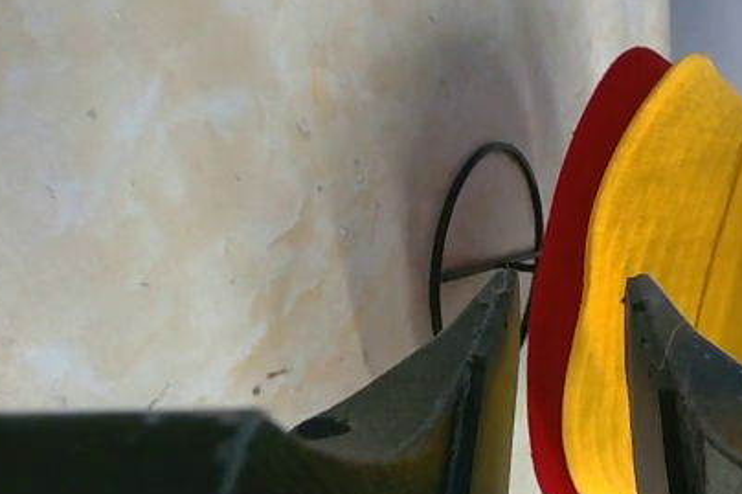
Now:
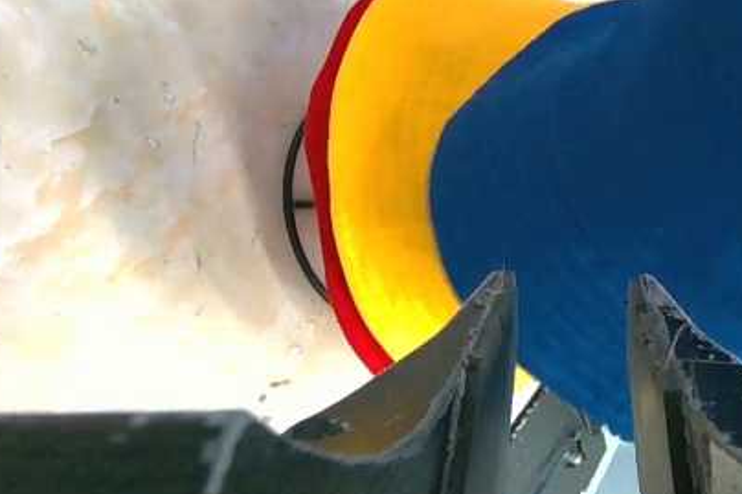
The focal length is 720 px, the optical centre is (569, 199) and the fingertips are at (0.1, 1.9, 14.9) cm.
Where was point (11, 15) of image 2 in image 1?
[248, 105]
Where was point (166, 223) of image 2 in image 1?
[345, 317]
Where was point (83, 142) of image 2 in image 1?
[291, 241]
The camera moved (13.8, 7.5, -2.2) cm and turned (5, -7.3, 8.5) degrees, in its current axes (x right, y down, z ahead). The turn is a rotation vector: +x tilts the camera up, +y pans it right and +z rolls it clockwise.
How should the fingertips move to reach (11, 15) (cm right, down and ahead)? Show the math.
Match in image 1: (248, 105)
Lens distortion: small
Without the rotation = (248, 105) rotated by (-5, 7.3, -8.5) degrees = (348, 210)
Parallax in x = 348 − 11 = 337 px
Pixels from centre = 348 − 569 = -221 px
Depth = (focal length × move right − pixels from centre × move ahead) / parallax = (720 × 13.8 − (-221) × (-2.2)) / 337 = (9936 − 486.2) / 337 = 9449.8 / 337 = 28.0 cm
Right of the camera ≈ -22.0 cm
Down from the camera ≈ -7.3 cm
Offset = (right, down, depth) − fingertips = (-22.0, -7.3, 28.0) − (0.1, 1.9, 14.9) = (-22.1, -9.2, 13.1) cm
Between the fingers? no
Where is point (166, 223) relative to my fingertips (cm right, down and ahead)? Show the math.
Match in image 1: (345, 317)
Lens distortion: small
Without the rotation = (345, 317) rotated by (-5, 7.3, -8.5) degrees = (463, 403)
Parallax in x = 463 − 166 = 297 px
Pixels from centre = 463 − 569 = -106 px
Depth = (focal length × move right − pixels from centre × move ahead) / parallax = (720 × 13.8 − (-106) × (-2.2)) / 297 = (9936 − 233.2) / 297 = 9702.8 / 297 = 32.7 cm
Right of the camera ≈ -18.5 cm
Down from the camera ≈ 1.1 cm
Offset = (right, down, depth) − fingertips = (-18.5, 1.1, 32.7) − (0.1, 1.9, 14.9) = (-18.6, -0.8, 17.8) cm
Between the fingers? no
